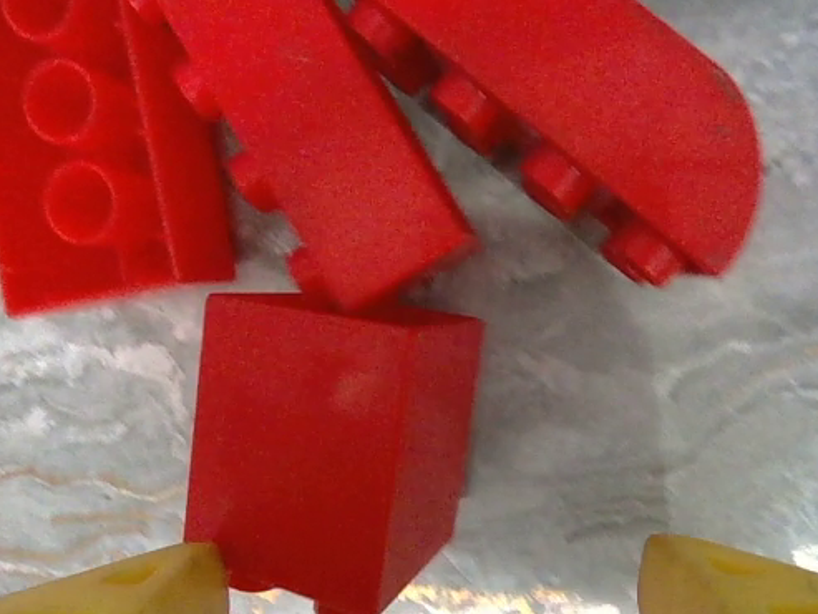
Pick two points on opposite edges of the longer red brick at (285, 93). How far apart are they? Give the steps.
True span ≈ 1.9 cm
Edge pixels: (230, 126), (357, 51)
Span in pixels = √((357 − 230)² + (126 − 51)²) = 147 px
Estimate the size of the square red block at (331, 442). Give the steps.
True span ≈ 4.1 cm
Edge pixels: (315, 609), (345, 315)
Span in pixels = √((345 − 315)² + (609 − 315)²) = 296 px
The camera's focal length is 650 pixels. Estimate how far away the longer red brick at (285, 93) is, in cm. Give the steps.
Depth = focal length × true span ÷ span in pixels = 650 × 1.9 ÷ 147 = 8.4 cm
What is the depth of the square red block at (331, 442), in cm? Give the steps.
Depth = focal length × true span ÷ span in pixels = 650 × 4.1 ÷ 296 = 9.0 cm
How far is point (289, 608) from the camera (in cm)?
12.5
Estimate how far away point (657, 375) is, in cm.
11.0
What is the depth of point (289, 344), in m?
0.085
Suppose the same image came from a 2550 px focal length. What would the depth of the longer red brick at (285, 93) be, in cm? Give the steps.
Depth = focal length × true span ÷ span in pixels = 2550 × 1.9 ÷ 147 = 33.0 cm
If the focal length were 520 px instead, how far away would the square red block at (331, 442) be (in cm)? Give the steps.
Depth = focal length × true span ÷ span in pixels = 520 × 4.1 ÷ 296 = 7.2 cm
